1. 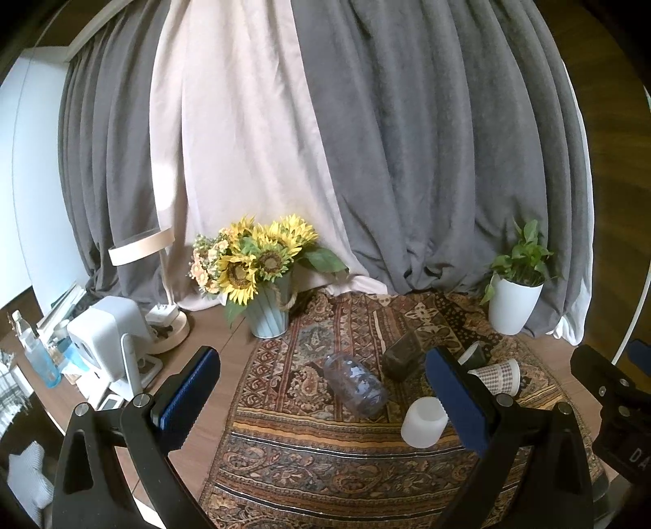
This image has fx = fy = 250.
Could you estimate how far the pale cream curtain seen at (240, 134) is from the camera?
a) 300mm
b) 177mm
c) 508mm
c)

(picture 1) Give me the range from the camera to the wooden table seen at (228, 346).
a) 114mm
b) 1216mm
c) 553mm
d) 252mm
c)

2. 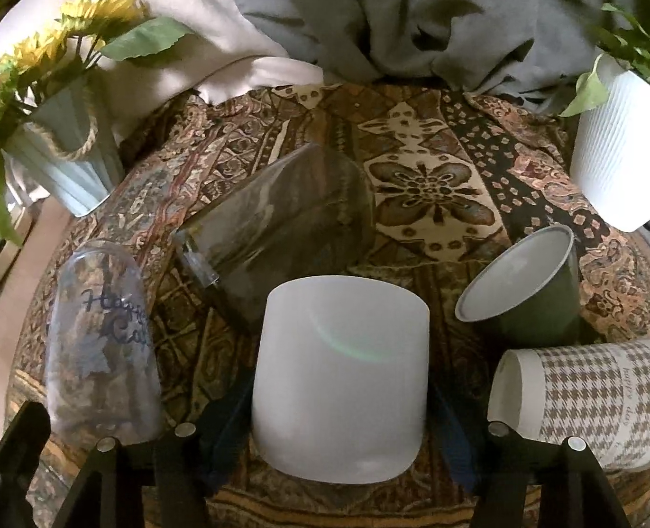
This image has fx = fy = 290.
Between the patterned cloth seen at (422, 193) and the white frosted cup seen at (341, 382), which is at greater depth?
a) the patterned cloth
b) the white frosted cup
a)

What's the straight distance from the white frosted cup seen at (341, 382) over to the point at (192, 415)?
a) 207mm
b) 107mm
b)

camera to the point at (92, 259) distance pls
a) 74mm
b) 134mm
b)

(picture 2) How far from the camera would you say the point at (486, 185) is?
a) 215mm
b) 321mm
a)

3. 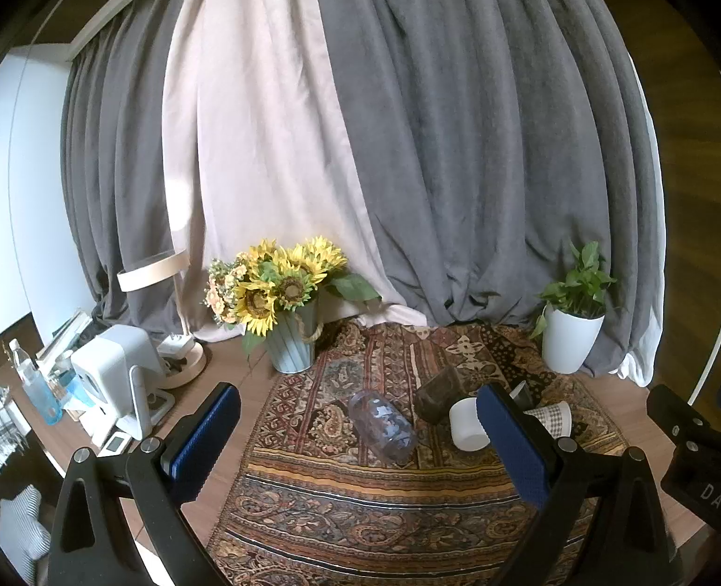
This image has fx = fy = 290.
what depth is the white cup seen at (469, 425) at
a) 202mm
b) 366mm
b)

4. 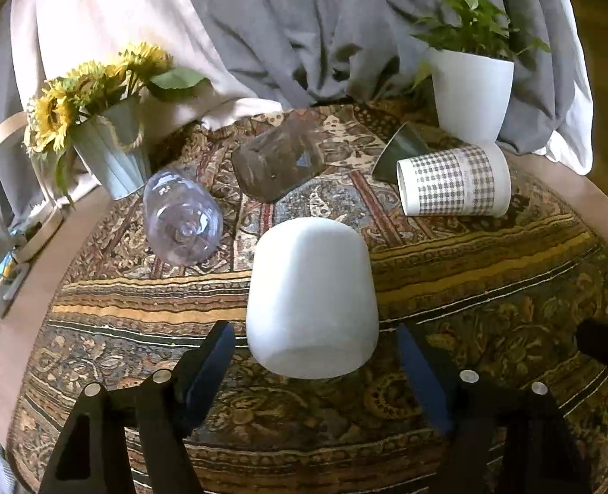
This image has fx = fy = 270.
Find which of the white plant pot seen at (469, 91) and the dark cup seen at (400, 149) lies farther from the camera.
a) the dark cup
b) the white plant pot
b)

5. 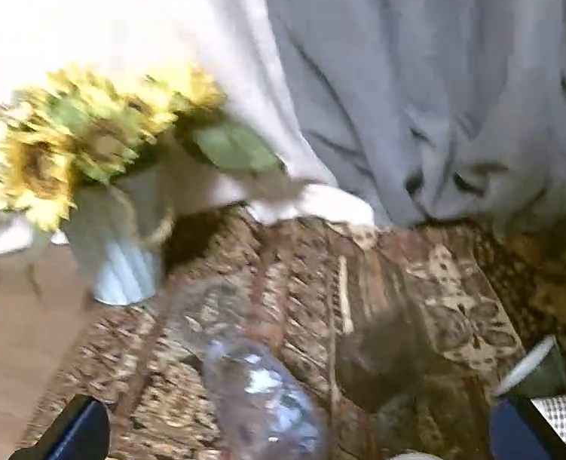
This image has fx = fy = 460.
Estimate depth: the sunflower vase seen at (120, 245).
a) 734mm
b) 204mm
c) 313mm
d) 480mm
d)

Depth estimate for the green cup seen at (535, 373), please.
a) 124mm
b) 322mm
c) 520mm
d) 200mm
b)

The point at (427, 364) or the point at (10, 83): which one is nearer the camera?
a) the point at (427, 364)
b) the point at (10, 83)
a)

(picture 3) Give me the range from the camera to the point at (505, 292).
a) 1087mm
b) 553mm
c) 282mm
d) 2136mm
b)

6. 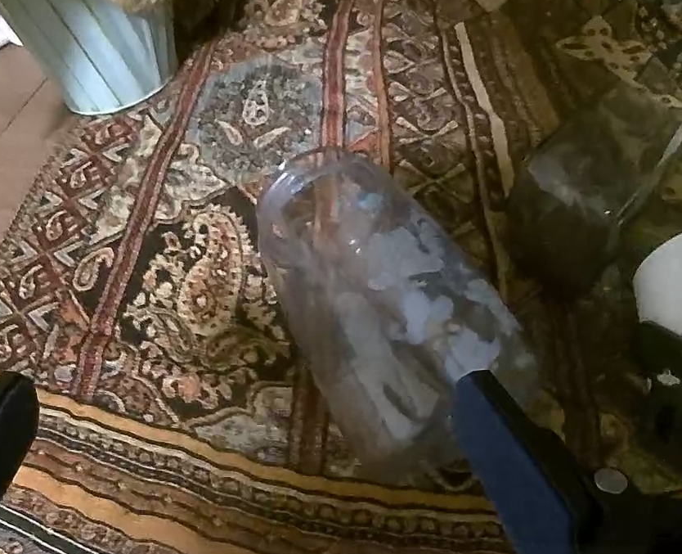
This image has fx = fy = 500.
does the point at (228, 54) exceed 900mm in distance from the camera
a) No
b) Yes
a)

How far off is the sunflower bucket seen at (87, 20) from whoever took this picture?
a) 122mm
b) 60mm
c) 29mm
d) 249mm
d)

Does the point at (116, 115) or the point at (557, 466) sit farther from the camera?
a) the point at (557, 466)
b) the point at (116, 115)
b)

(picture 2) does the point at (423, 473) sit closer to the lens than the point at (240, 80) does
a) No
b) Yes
b)

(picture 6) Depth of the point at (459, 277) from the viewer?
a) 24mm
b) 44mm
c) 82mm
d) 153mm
d)

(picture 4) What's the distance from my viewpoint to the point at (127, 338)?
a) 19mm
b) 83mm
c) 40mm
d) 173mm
d)

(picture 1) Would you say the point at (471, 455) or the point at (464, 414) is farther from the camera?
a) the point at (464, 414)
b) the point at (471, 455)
b)

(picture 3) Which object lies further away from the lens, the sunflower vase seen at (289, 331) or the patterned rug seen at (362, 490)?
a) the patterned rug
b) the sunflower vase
b)

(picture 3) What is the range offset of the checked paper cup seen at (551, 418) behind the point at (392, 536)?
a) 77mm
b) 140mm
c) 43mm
a)

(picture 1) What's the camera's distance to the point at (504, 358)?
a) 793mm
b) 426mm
b)

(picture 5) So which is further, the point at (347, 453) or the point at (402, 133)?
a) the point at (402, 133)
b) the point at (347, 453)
a)

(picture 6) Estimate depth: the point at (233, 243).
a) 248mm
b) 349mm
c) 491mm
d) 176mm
a)

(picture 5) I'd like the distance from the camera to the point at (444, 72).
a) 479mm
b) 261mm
a)

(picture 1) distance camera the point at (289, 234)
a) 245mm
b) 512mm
b)

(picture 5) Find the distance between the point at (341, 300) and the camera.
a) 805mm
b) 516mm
b)

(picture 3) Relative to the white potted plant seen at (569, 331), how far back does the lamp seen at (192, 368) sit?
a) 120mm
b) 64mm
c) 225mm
a)

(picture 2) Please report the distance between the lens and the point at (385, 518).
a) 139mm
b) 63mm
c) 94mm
c)

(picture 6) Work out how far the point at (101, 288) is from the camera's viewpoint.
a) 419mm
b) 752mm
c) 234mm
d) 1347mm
c)

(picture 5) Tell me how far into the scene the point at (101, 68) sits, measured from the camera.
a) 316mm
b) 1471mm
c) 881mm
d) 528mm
d)

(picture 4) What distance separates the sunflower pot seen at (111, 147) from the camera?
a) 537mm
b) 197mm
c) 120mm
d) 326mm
d)

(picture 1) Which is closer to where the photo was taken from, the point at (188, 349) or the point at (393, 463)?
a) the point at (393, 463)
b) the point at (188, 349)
a)

